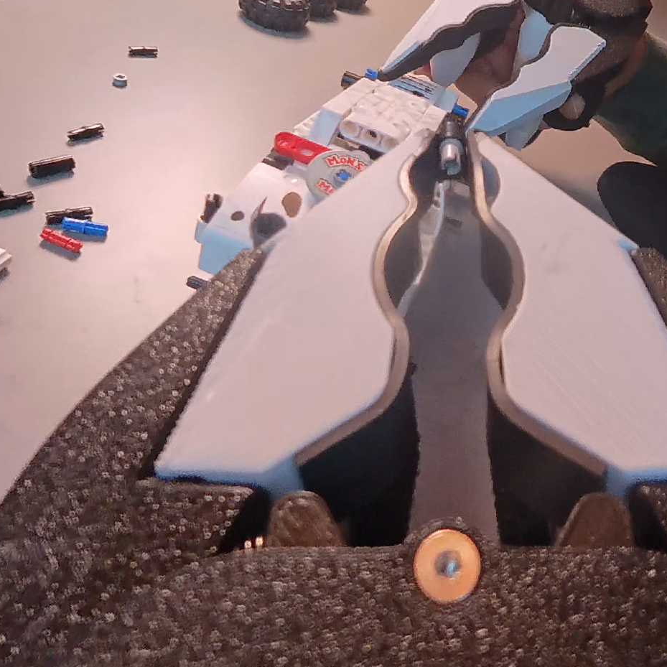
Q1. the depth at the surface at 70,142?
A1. About 301 mm

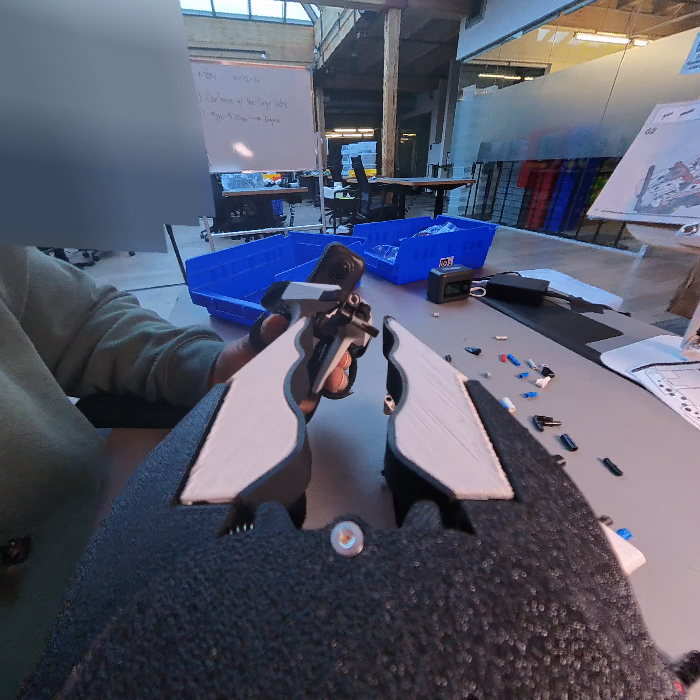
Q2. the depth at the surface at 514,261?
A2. About 3198 mm

